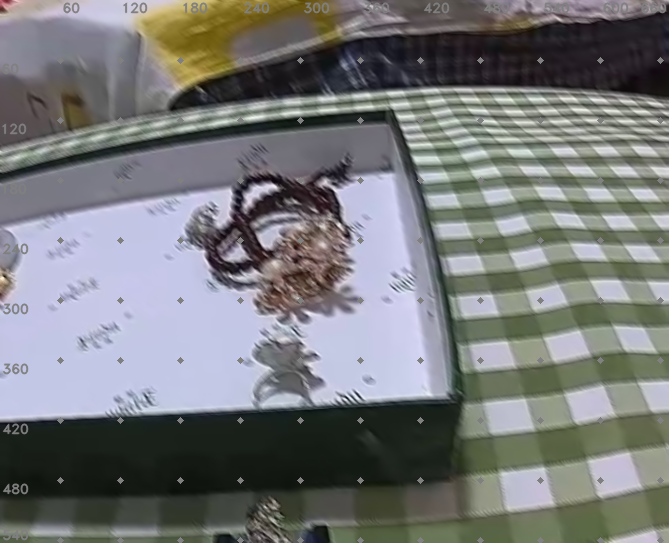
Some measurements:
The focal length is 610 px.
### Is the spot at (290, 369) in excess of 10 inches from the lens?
no

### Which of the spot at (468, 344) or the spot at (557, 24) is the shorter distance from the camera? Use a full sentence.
Looking at the spot at (468, 344) and the spot at (557, 24), what sits nearer the lens is the spot at (468, 344).

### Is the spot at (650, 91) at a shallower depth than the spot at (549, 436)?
no

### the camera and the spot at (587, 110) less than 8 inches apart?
no

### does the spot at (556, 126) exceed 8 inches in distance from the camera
yes

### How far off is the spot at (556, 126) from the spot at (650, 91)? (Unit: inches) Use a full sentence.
From the spot at (650, 91) to the spot at (556, 126) it is 39.9 inches.

